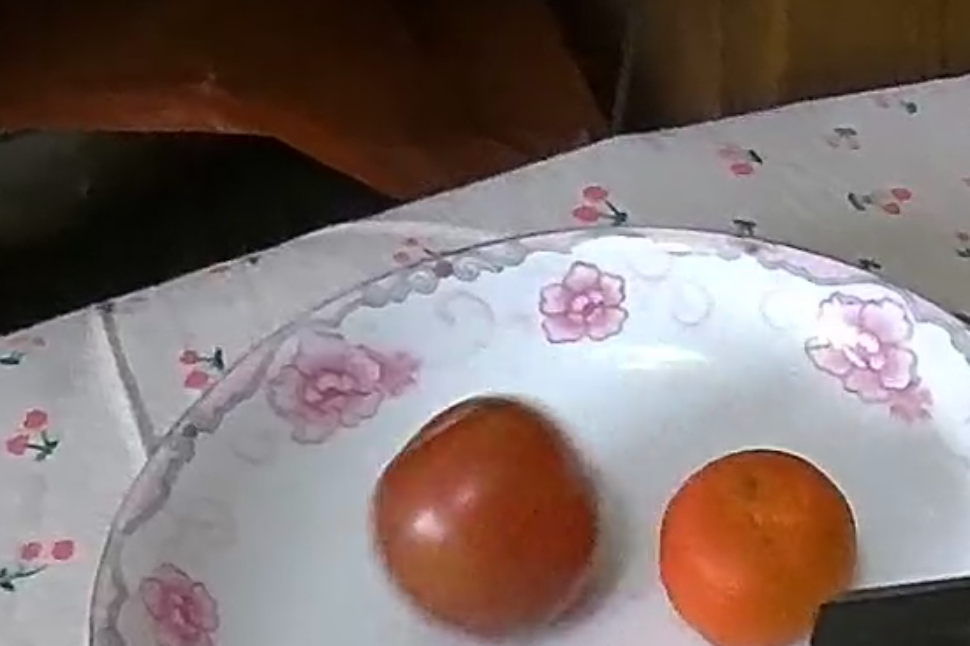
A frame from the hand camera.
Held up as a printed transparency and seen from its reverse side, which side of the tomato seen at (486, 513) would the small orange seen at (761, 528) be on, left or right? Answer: left
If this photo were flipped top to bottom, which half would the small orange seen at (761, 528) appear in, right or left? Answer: right
